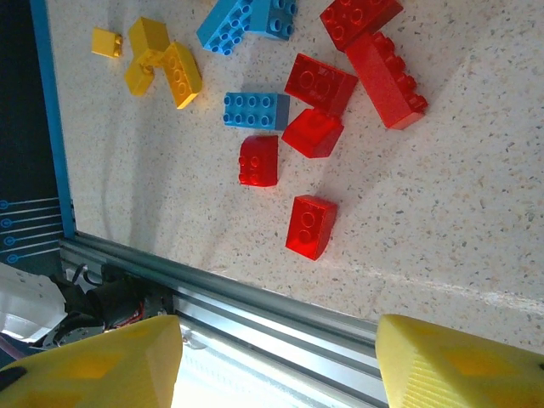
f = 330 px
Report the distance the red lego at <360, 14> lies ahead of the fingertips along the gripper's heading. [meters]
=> 0.195 meters
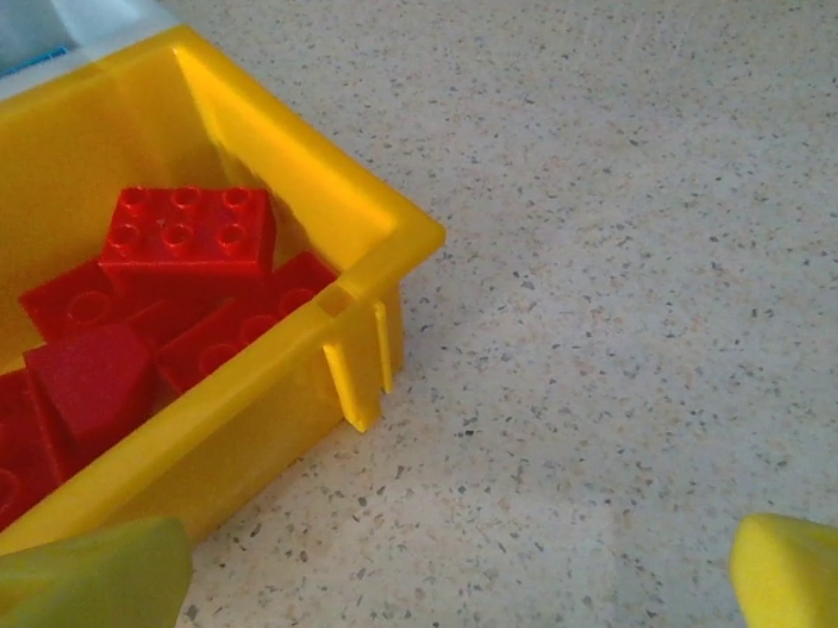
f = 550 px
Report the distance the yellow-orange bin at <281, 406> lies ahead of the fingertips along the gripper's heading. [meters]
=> 0.053 meters
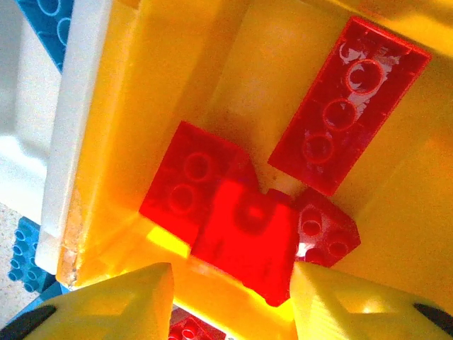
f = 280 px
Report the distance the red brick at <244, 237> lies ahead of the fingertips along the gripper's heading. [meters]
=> 0.026 meters
